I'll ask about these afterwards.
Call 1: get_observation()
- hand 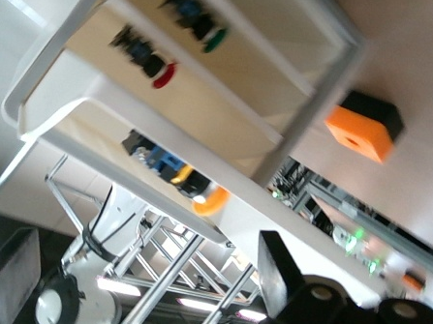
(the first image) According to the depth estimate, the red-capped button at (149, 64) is 43.6 cm from the camera.
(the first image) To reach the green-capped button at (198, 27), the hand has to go right.
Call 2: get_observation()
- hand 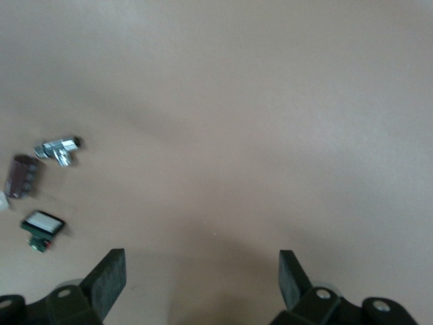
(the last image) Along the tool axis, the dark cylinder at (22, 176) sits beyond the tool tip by 21.5 cm.
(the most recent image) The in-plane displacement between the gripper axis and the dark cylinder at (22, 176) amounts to 27.4 cm left and 2.7 cm up.
